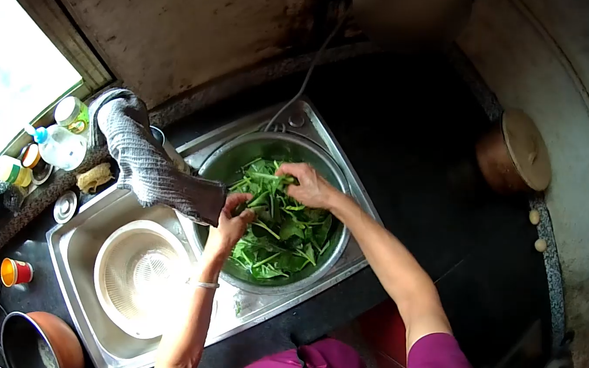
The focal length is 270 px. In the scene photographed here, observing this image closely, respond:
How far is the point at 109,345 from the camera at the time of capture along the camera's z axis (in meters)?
0.43

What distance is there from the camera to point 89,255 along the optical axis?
0.55m

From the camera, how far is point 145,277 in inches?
25.19

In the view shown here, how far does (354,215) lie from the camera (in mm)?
406

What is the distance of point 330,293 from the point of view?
0.51 metres

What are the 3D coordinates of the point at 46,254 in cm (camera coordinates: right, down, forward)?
(-62.3, 14.6, 43.9)

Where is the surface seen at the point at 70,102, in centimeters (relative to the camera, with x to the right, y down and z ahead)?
(-40.1, -17.7, 35.2)

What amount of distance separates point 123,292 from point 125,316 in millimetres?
80

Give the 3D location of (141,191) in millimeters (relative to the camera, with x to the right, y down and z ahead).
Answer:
(-128, 2, 200)

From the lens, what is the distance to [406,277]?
337 mm

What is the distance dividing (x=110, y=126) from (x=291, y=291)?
443 mm

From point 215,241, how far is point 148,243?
0.39 meters

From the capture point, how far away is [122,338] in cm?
47.1

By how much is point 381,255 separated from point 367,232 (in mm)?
41

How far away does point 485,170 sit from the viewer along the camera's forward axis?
2.031ft

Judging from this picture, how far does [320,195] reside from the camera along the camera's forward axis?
0.43 metres

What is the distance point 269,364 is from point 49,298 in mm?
590
